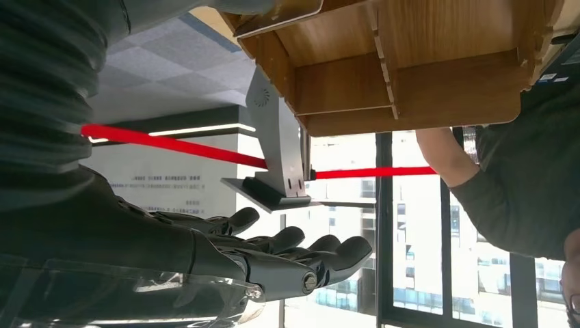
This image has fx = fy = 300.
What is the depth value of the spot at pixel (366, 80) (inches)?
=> Depth: 10.6 in.
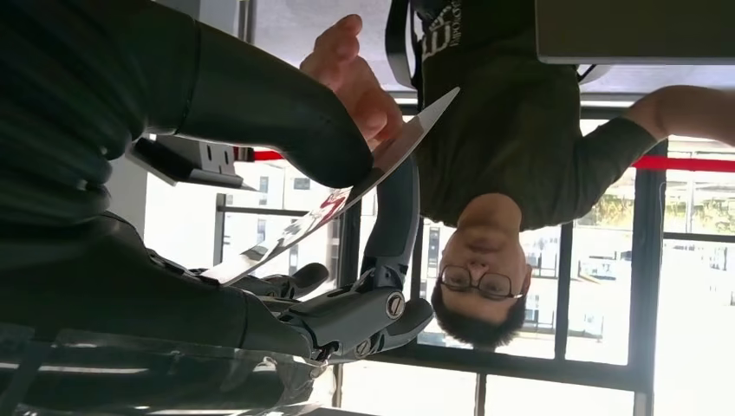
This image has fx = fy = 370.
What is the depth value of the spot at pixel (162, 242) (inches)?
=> Depth: 120.6 in.
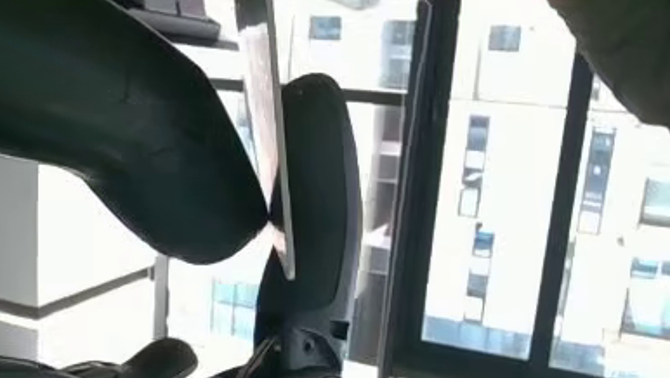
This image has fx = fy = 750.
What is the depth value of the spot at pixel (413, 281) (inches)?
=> Depth: 146.4 in.
